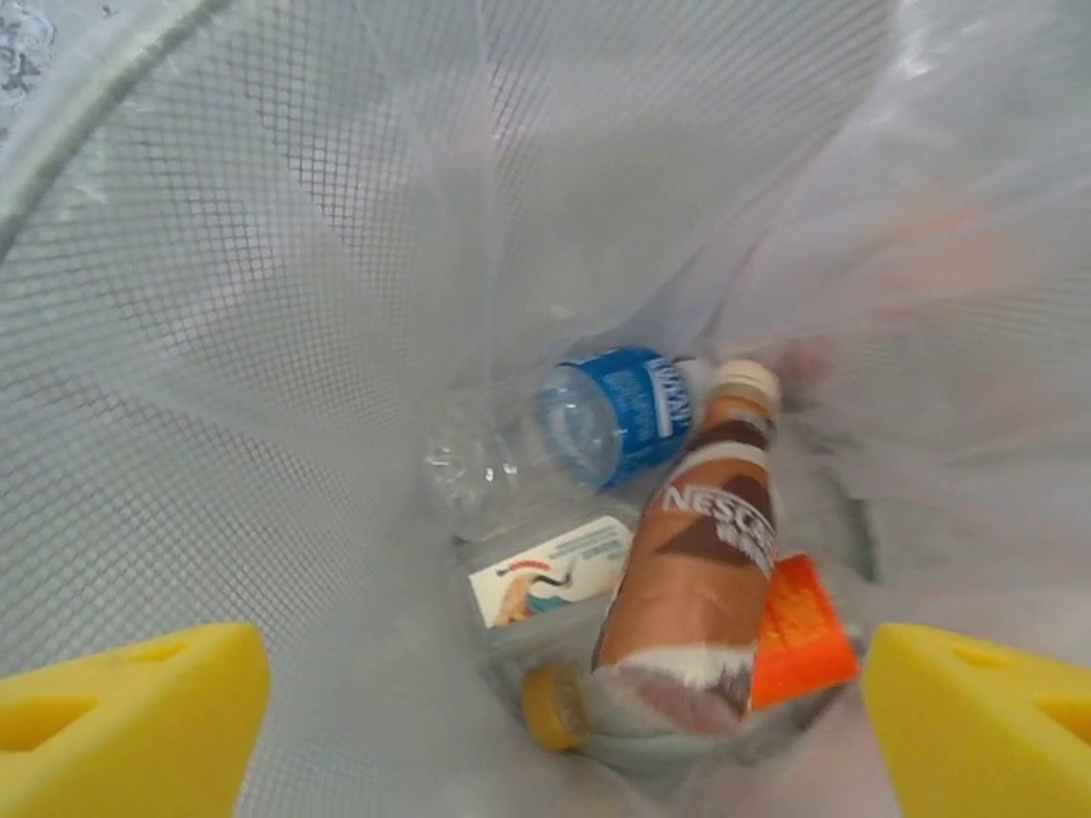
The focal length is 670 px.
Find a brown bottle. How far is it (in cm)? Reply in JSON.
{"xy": [684, 621], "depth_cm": 21.3}
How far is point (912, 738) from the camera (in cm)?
8.1
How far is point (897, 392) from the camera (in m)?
0.231
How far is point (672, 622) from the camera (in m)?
0.214
